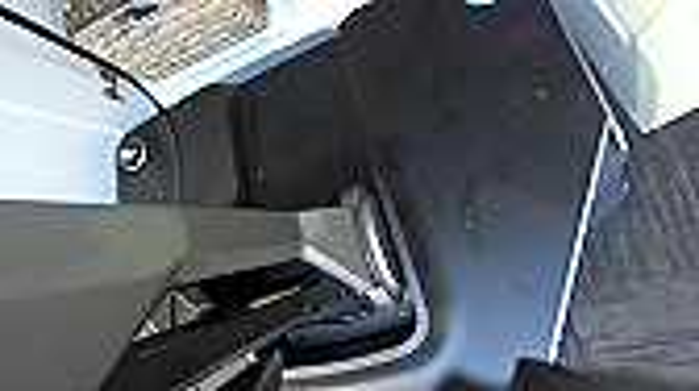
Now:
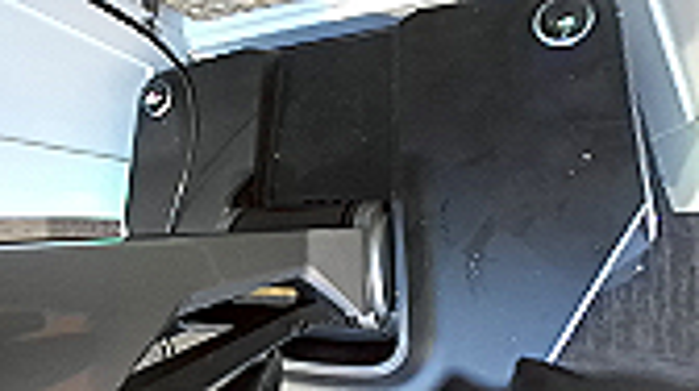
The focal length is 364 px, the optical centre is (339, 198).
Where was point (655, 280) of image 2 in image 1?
[649, 204]
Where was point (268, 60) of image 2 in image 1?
[229, 93]
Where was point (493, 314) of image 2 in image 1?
[500, 262]
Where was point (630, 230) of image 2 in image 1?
[602, 147]
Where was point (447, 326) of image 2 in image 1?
[460, 287]
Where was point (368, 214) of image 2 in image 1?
[355, 196]
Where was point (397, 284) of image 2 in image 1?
[400, 258]
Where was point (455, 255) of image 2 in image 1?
[449, 217]
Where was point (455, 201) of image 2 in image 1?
[435, 167]
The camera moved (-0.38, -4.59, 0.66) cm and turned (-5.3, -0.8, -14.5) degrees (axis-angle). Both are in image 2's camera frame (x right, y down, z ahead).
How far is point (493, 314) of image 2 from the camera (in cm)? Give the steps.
In image 1: (500, 262)
Lens distortion: small
With the camera's turn undone = (500, 262) rotated by (5.3, 0.8, 14.5) degrees = (487, 267)
Disparity in y = 267 - 314 = -47 px
Pixels from centre = 267 - 198 = 69 px
Depth = (focal length * move down - pixels from centre * move ahead) / disparity = (364 * (-4.59) - 69 * 0.66) / (-47) = (-1670.76 - 45.54) / (-47) = -1716.3 / (-47) = 36.5 cm
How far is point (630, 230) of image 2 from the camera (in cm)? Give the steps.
In image 1: (602, 147)
Lens distortion: small
With the camera's turn undone = (602, 147) rotated by (5.3, 0.8, 14.5) degrees = (621, 182)
Disparity in y = 182 - 230 = -48 px
Pixels from centre = 182 - 198 = -16 px
Depth = (focal length * move down - pixels from centre * move ahead) / disparity = (364 * (-4.59) - (-16) * 0.66) / (-48) = (-1670.76 - (-10.56)) / (-48) = -1660.2 / (-48) = 34.6 cm
